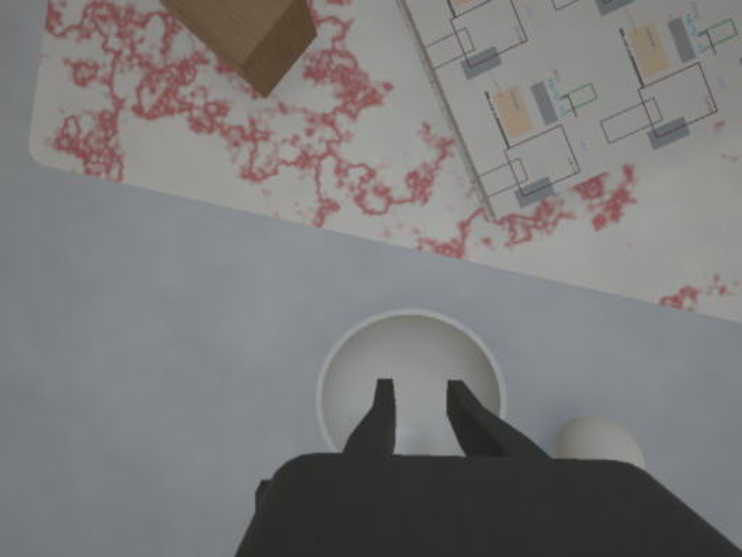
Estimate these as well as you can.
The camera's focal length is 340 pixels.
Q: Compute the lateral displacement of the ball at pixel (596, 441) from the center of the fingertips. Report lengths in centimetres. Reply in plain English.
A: The side-to-side move that centers the gripper on the ball at pixel (596, 441) is 9 cm right.
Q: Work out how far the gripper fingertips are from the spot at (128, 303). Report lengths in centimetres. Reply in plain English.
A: The spot at (128, 303) sits 18 cm from the gripper's fingertips.
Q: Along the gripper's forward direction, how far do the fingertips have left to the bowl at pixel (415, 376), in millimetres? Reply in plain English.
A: Only counting the approach direction, the bowl at pixel (415, 376) is forward of the fingertip plane by 26 mm.
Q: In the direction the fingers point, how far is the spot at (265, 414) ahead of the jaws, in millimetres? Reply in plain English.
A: The forward offset of the spot at (265, 414) from the gripper's fingertips along the gripper's axis is 32 mm.
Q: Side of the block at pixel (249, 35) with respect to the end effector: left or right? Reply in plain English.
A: To line up with the block at pixel (249, 35), the gripper must shift left.
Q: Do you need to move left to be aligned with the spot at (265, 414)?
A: Yes
